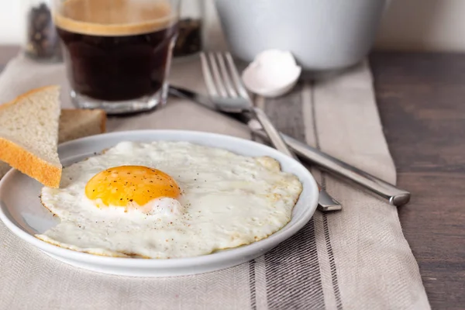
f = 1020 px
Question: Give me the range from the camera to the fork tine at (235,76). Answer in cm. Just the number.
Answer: 66.0

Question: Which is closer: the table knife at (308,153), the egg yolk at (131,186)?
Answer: egg yolk

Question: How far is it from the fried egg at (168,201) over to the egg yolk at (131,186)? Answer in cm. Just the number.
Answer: 1.9

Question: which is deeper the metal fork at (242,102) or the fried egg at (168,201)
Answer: metal fork

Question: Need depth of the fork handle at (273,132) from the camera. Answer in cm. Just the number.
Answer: 57.1

